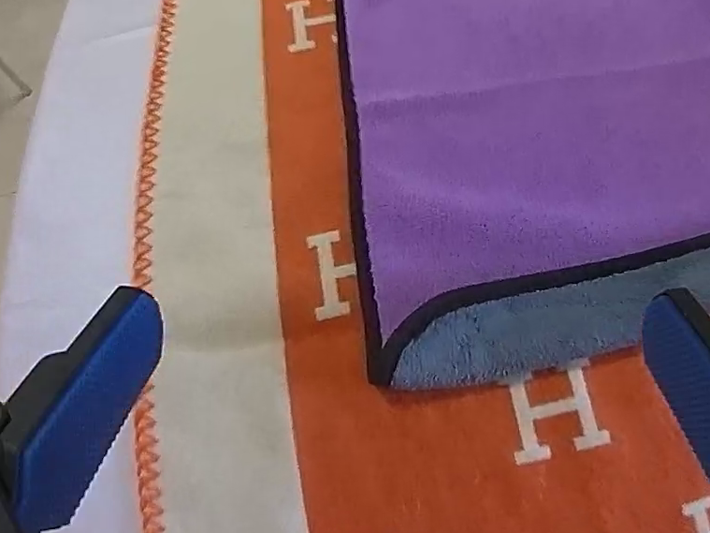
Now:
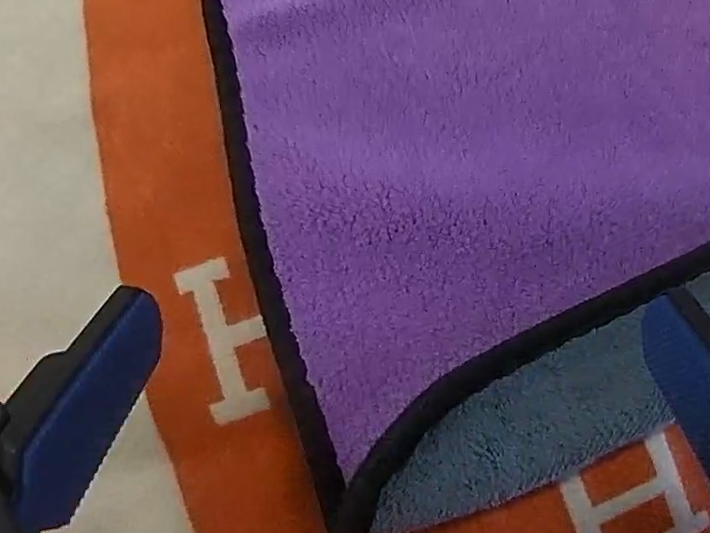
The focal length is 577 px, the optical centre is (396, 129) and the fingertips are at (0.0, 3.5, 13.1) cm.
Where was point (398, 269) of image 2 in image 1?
[433, 244]
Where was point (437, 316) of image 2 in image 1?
[450, 268]
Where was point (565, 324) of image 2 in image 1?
[520, 283]
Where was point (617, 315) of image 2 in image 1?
[553, 286]
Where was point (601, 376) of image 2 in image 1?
[540, 319]
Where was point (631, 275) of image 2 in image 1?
[565, 266]
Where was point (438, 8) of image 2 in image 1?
[479, 110]
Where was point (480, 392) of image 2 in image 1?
[466, 308]
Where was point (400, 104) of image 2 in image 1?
[449, 161]
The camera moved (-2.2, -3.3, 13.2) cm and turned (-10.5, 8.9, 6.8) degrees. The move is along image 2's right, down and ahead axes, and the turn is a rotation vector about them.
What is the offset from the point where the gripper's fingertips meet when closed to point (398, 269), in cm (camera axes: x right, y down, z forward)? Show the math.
In image 1: (433, 244)
Lens distortion: small
With the camera's turn undone = (433, 244) rotated by (10.5, -8.9, -6.8) degrees = (350, 137)
Disparity in y = 137 - 269 = -132 px
Pixels from centre = 137 - 129 = 8 px
Depth = (focal length · move down - pixels from centre · move ahead) / disparity = (577 · (-3.3) - 8 · 13.2) / (-132) = (-1904.1 - 105.6) / (-132) = -2009.7 / (-132) = 15.2 cm
Right of the camera = (x - centre x) · depth / focal length = (398 - 396) · 15.2 / 577 = 0.1 cm
Down from the camera = (y - centre y) · depth / focal length = (269 - 129) · 15.2 / 577 = 3.7 cm
Offset = (right, down, depth) - fingertips = (0.1, 3.7, 15.2) - (0.0, 3.5, 13.1) = (0.1, 0.2, 2.1) cm
If I closed now, would that point be between the fingertips? no
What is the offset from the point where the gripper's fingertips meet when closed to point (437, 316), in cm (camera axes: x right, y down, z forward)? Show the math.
In image 1: (450, 268)
Lens distortion: small
With the camera's turn undone = (450, 268) rotated by (10.5, -8.9, -6.8) degrees = (369, 158)
Disparity in y = 158 - 316 = -158 px
Pixels from centre = 158 - 129 = 29 px
Depth = (focal length · move down - pixels from centre · move ahead) / disparity = (577 · (-3.3) - 29 · 13.2) / (-158) = (-1904.1 - 382.8) / (-158) = -2286.9 / (-158) = 14.5 cm
Right of the camera ≈ 1.1 cm
Down from the camera ≈ 4.8 cm
Offset = (right, down, depth) - fingertips = (1.1, 4.8, 14.5) - (0.0, 3.5, 13.1) = (1.1, 1.3, 1.4) cm
If I closed now, would that point be between the fingertips? maybe
